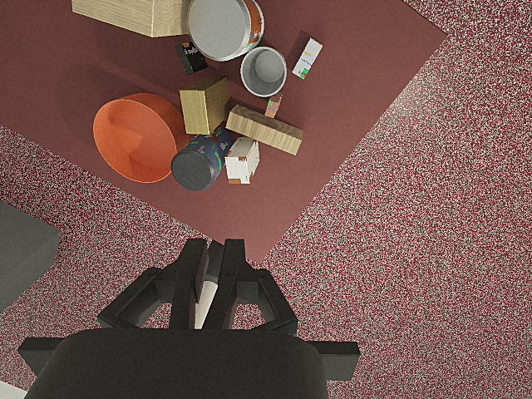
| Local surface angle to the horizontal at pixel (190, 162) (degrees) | 0 |
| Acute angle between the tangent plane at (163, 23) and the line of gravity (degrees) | 0 |
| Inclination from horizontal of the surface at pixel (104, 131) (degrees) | 88 |
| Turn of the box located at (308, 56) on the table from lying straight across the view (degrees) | 62 |
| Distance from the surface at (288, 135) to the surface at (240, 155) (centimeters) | 8 |
